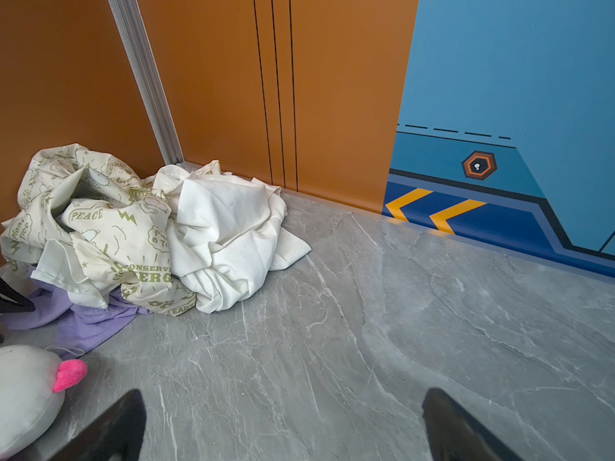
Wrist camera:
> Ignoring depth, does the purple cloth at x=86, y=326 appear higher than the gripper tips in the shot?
yes
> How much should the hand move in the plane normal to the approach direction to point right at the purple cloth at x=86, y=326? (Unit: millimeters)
left: 284 mm; down: 198 mm
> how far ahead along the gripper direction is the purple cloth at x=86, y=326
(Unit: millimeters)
255 mm
